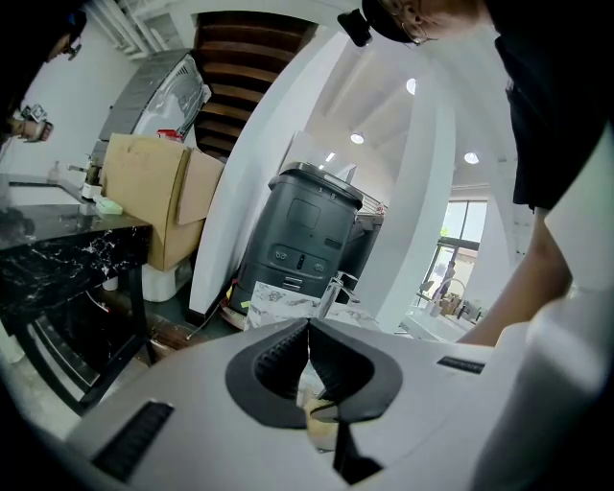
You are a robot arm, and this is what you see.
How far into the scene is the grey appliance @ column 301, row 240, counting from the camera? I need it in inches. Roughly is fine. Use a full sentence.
The range from the camera to the grey appliance @ column 301, row 240 is 30 in.
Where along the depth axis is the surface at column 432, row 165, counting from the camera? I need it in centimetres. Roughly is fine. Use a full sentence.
Along the camera's viewing axis, the surface at column 432, row 165 is 51 cm out.
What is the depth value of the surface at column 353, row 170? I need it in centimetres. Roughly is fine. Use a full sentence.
The distance between the lens and the surface at column 353, row 170 is 491 cm.
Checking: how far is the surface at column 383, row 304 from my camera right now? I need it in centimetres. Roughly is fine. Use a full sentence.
The distance from the camera to the surface at column 383, row 304 is 58 cm.
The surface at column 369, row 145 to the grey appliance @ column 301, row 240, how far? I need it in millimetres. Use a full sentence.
A straight line from the surface at column 369, row 145 to the grey appliance @ column 301, row 240 would be 5949 mm long.
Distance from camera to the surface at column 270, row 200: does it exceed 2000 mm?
No.
